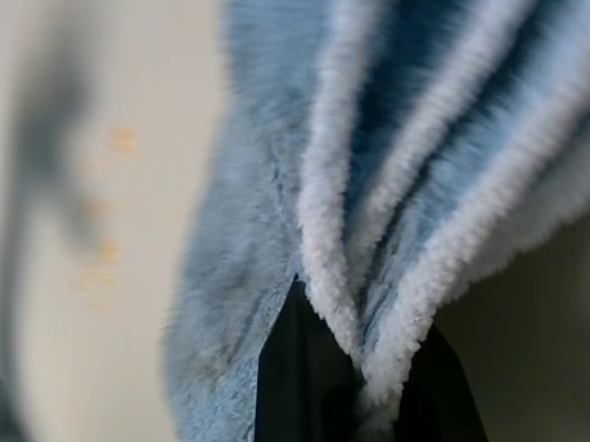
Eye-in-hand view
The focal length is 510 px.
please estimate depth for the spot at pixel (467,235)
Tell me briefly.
9.3 centimetres, roughly.
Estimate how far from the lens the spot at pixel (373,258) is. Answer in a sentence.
The spot at pixel (373,258) sits about 10.6 centimetres away.
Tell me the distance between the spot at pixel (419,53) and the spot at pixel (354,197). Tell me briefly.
Close to 3.1 centimetres.
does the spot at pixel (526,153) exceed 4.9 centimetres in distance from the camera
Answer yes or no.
yes
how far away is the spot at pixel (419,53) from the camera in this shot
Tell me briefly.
Estimated at 9.8 centimetres.
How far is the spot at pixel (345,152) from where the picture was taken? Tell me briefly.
About 10.6 centimetres from the camera.
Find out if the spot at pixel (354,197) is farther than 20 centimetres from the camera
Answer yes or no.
no
